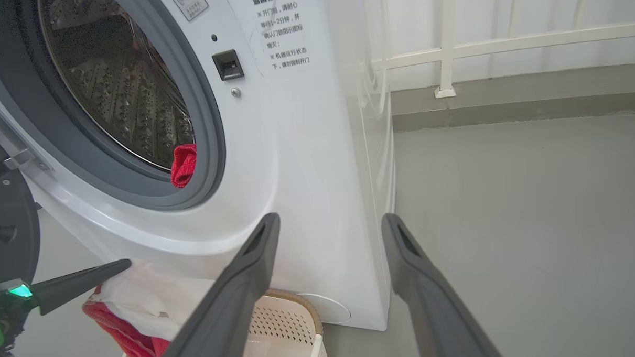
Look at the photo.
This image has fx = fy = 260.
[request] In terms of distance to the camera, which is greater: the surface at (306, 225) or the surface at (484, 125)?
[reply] Comparing the surface at (306, 225) with the surface at (484, 125), the object at greater depth is the surface at (484, 125).
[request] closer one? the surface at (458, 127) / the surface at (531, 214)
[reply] Of the surface at (458, 127) and the surface at (531, 214), the one in front from the camera's view is the surface at (531, 214).
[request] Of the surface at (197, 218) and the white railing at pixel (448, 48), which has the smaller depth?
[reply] Of the surface at (197, 218) and the white railing at pixel (448, 48), nearest the camera position is the surface at (197, 218).
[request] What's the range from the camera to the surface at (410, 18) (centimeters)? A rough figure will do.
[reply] The range from the camera to the surface at (410, 18) is 106 centimeters.
